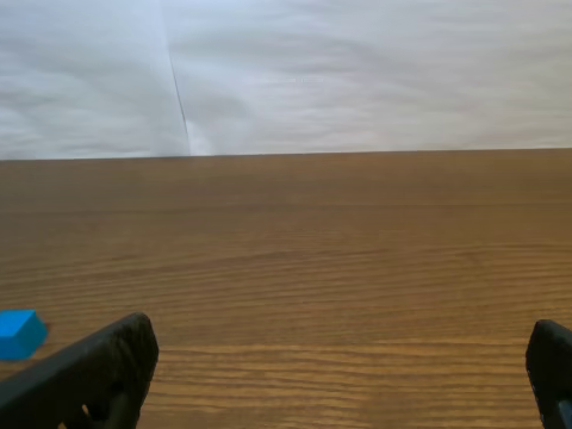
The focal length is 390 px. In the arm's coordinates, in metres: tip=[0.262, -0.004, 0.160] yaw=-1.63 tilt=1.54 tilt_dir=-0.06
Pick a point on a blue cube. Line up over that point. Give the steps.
Blue cube: at (13, 334)
Where the gripper would land: below the image
Offset right in the image: about -0.251 m
Offset up in the image: about 0.133 m
Image right, in the arm's axes = (cos(yaw), sin(yaw)) = (cos(-1.63), sin(-1.63)) = (-0.059, -0.998)
Image up, in the arm's axes = (-sin(yaw), cos(yaw)) = (0.998, -0.059)
Move = offset right * image right + offset up * image up = -0.251 * (-0.059, -0.998) + 0.133 * (0.998, -0.059) = (0.148, 0.243) m
New position = tip + move = (0.262, -0.004) + (0.148, 0.243) = (0.410, 0.239) m
Length of the move = sqrt(0.148^2 + 0.243^2) = 0.285 m
Lined up to begin with (within 0.02 m)? 0.285 >= 0.02, so no
